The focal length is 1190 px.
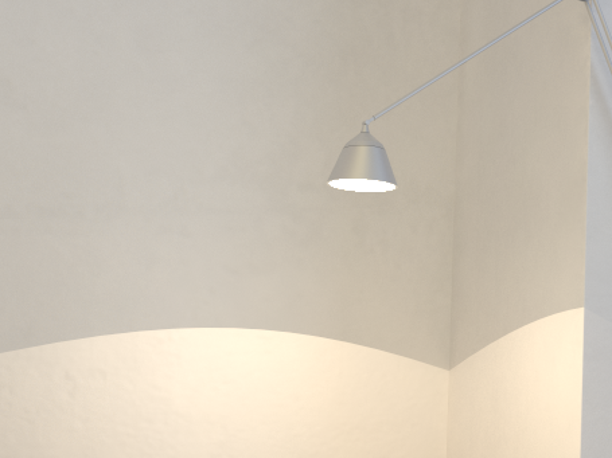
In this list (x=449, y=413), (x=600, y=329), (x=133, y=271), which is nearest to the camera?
(x=600, y=329)

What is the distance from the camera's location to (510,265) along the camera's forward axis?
3.17 m

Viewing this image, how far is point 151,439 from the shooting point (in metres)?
3.14

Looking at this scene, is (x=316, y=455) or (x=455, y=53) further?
(x=455, y=53)

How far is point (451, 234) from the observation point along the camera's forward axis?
3.51 meters

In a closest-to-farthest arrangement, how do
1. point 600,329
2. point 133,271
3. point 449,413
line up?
point 600,329 → point 133,271 → point 449,413

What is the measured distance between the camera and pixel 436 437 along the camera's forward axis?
3.41 meters

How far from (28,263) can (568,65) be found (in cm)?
146

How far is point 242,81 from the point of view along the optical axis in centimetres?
335

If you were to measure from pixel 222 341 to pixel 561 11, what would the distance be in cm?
124

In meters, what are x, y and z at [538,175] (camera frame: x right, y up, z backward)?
(0.60, 0.14, -3.07)

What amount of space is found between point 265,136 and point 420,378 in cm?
82

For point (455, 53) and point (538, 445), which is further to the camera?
point (455, 53)

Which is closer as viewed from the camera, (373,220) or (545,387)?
(545,387)

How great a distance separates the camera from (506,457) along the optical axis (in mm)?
3086

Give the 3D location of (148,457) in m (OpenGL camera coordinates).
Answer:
(-0.42, -0.61, -3.13)

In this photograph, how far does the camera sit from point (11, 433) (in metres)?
3.03

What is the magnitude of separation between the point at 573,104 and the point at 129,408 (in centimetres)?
138

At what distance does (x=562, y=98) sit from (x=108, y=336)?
1318mm

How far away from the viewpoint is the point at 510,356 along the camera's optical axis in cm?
312

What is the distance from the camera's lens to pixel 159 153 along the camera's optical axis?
3243 mm

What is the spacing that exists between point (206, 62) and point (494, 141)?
82cm

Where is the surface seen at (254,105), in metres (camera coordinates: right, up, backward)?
(-0.14, 0.34, -3.35)
